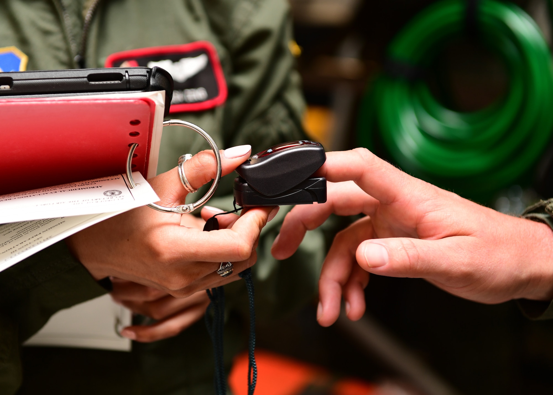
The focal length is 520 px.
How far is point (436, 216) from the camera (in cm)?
31.9
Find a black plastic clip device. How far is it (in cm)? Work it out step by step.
Position in the image: (282, 176)
Edges: (234, 188), (325, 160)
Span in the image = √((325 − 234)² + (188 − 160)²) = 95 px
Physical span ≈ 5.7 cm
Depth = focal length × physical span ÷ span in the image = 520 × 5.7 ÷ 95 = 31.2 cm
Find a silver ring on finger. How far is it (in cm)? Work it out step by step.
Position in the image: (183, 175)
Edges: (182, 155), (189, 193)
Span in the image = √((189 − 182)² + (193 − 155)²) = 39 px
Physical span ≈ 2.3 cm
Depth = focal length × physical span ÷ span in the image = 520 × 2.3 ÷ 39 = 30.7 cm
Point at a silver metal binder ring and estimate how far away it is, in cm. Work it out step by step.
Position in the image: (180, 171)
Edges: (162, 211), (203, 129)
Span in the image = √((203 − 162)² + (211 − 129)²) = 92 px
Physical span ≈ 5.3 cm
Depth = focal length × physical span ÷ span in the image = 520 × 5.3 ÷ 92 = 30.0 cm
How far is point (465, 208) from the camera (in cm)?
32.7
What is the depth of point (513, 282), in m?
0.343
